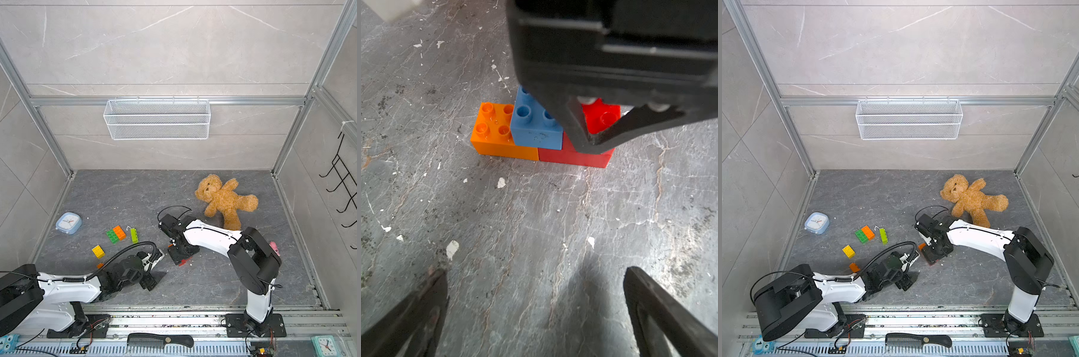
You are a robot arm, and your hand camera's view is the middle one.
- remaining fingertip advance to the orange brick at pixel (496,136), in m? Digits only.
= 0.073
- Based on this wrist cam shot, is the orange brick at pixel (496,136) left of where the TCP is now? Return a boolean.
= true
